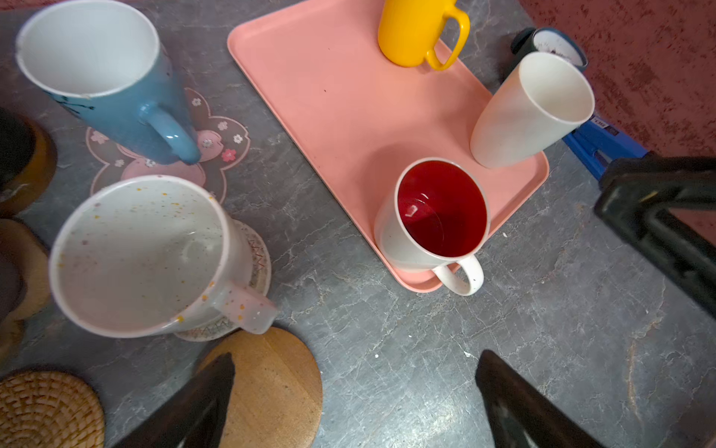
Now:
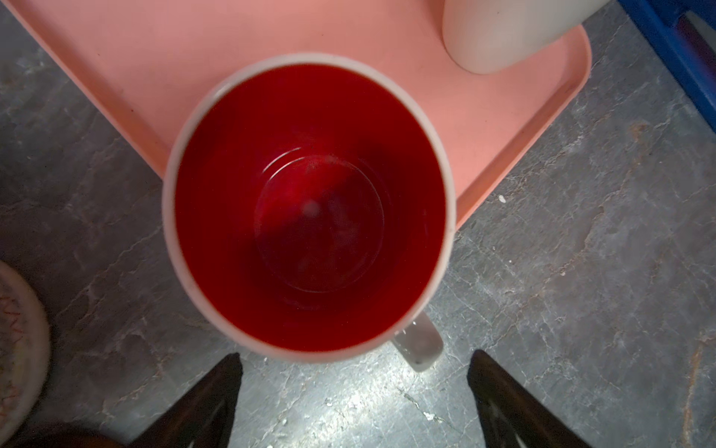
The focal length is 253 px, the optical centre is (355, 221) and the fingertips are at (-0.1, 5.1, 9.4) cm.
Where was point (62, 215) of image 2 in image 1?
[281, 212]
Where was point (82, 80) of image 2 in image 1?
[303, 151]
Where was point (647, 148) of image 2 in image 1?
[586, 218]
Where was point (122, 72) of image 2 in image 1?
[315, 149]
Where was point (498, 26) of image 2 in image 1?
[500, 149]
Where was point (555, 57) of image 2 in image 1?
[529, 164]
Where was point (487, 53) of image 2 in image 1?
[494, 159]
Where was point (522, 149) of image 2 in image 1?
[514, 209]
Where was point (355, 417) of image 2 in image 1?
[424, 347]
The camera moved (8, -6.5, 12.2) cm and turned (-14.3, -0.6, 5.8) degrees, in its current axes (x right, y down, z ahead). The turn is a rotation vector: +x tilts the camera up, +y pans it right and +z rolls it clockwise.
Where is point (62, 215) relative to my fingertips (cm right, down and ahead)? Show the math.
In image 1: (281, 212)
Lens distortion: small
Corrected for the turn = (281, 212) rotated by (14.3, 0.6, -5.8) degrees = (277, 155)
Disparity in x = 277 - 62 = 215 px
Pixels from centre = 277 - 355 = -78 px
Depth = (focal length · move right - pixels from centre · move ahead) / disparity = (253 · 8 - (-78) · 12.2) / 215 = (2024 - (-951.6)) / 215 = 2975.6 / 215 = 13.8 cm
Right of the camera = (x - centre x) · depth / focal length = (62 - 355) · 13.8 / 253 = -16.0 cm
Down from the camera = (y - centre y) · depth / focal length = (215 - 221) · 13.8 / 253 = -0.3 cm
From the fingertips = (right, down, depth) - fingertips = (-16.0, -0.3, 13.8) - (-0.1, 5.1, 9.4) = (-15.9, -5.4, 4.4) cm
Between the fingers? no
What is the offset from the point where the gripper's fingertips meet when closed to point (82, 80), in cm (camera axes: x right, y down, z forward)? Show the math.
In image 1: (303, 151)
Lens distortion: small
Corrected for the turn = (303, 151) rotated by (14.3, 0.6, -5.8) degrees = (289, 83)
Disparity in x = 289 - 82 = 207 px
Pixels from centre = 289 - 355 = -66 px
Depth = (focal length · move right - pixels from centre · move ahead) / disparity = (253 · 8 - (-66) · 12.2) / 207 = (2024 - (-805.2)) / 207 = 2829.2 / 207 = 13.7 cm
Right of the camera ≈ -14.8 cm
Down from the camera ≈ -7.2 cm
From the fingertips = (right, down, depth) - fingertips = (-14.8, -7.2, 13.7) - (-0.1, 5.1, 9.4) = (-14.7, -12.3, 4.3) cm
Between the fingers? no
